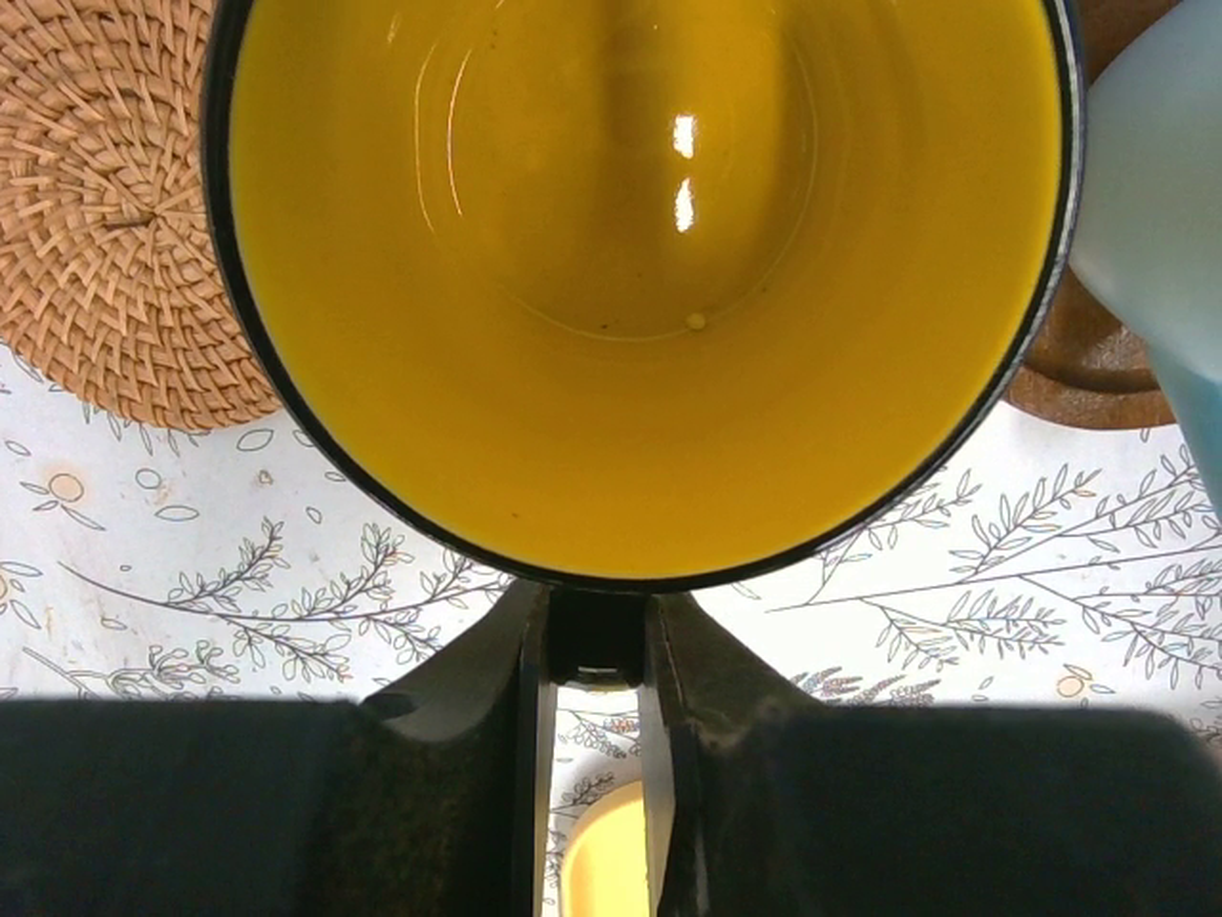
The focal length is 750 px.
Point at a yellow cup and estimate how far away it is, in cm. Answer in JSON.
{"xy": [634, 287], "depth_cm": 14.5}
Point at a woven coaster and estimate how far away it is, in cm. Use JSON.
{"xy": [111, 295], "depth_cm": 16.7}
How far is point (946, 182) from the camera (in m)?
0.09
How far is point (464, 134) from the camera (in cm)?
13.1
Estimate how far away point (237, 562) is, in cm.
19.9
